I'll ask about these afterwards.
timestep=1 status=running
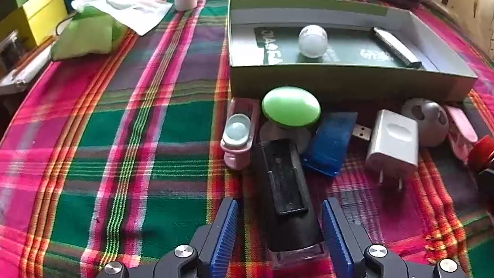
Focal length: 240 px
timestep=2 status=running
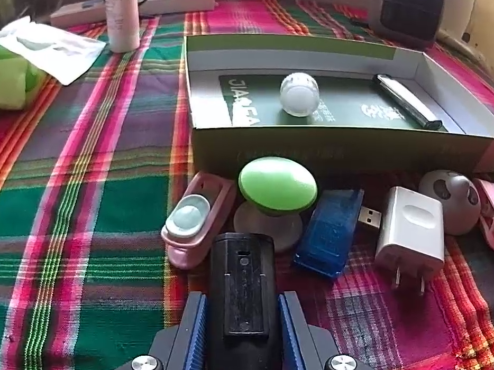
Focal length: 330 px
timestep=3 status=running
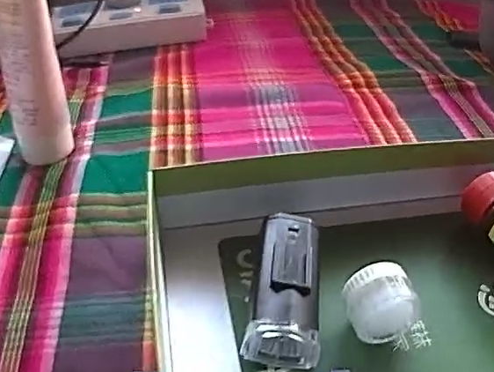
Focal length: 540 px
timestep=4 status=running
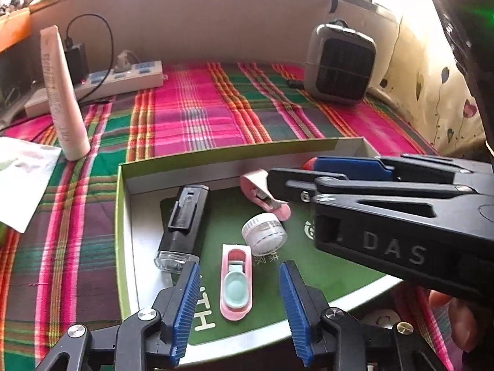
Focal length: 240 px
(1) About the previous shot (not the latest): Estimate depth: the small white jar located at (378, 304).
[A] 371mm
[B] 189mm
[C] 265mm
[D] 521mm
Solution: [B] 189mm
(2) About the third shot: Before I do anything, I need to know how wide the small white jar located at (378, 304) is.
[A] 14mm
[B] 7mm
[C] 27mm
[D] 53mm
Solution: [C] 27mm
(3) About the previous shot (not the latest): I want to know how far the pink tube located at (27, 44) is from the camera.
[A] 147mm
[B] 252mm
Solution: [B] 252mm
